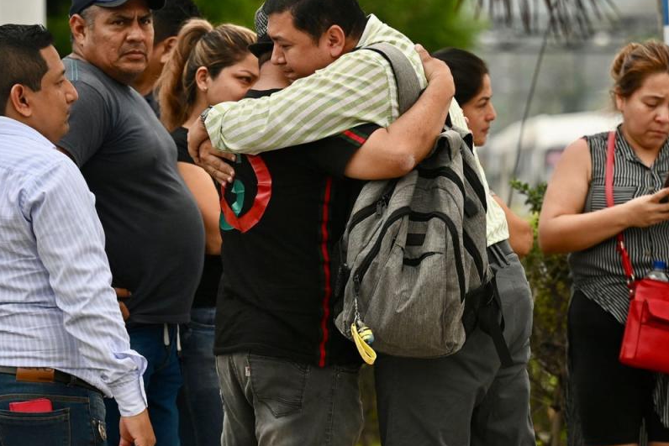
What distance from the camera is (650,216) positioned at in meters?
9.30

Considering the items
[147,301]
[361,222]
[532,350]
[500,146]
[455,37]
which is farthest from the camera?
[500,146]

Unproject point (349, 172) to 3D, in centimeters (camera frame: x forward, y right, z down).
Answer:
(672, 4, -14)

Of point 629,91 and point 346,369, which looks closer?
point 346,369

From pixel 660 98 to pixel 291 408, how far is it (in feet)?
11.1

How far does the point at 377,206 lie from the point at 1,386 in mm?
1160

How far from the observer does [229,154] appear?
7.04 meters

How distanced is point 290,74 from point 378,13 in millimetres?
30710

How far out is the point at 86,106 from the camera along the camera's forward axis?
8.18m

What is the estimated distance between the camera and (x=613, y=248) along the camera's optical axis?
9641 millimetres

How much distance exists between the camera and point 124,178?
8.54 metres

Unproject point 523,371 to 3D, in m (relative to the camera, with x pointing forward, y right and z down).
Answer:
(7.72, 0.60, 0.48)

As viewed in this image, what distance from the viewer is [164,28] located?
1115 cm

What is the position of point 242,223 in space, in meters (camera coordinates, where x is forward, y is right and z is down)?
(7.03, -0.27, 0.00)

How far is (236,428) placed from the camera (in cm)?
733

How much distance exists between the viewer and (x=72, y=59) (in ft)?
28.5

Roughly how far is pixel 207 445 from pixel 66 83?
294 centimetres

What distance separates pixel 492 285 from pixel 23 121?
1544 millimetres

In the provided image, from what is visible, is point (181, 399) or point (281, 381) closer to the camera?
point (281, 381)

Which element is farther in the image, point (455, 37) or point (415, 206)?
point (455, 37)

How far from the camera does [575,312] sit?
9898mm

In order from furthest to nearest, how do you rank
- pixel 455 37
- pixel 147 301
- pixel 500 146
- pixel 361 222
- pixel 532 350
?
pixel 500 146 → pixel 455 37 → pixel 532 350 → pixel 147 301 → pixel 361 222

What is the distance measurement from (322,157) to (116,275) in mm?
2071
